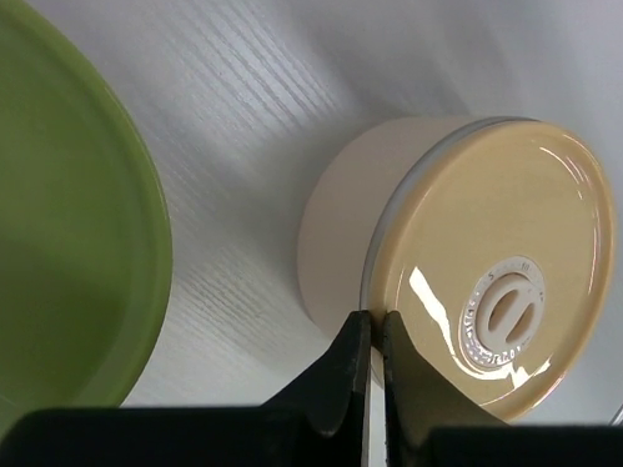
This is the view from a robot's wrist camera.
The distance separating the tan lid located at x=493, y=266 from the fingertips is 48mm.
